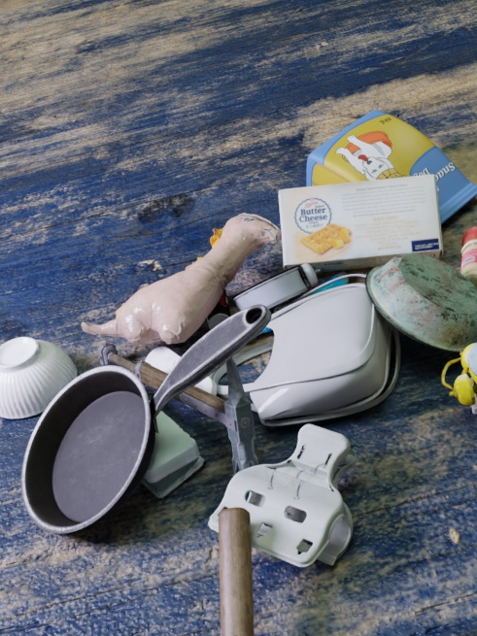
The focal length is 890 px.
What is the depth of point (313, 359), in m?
1.008
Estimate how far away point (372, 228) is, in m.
1.147
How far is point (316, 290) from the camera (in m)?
1.147
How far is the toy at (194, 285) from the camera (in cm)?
116.5
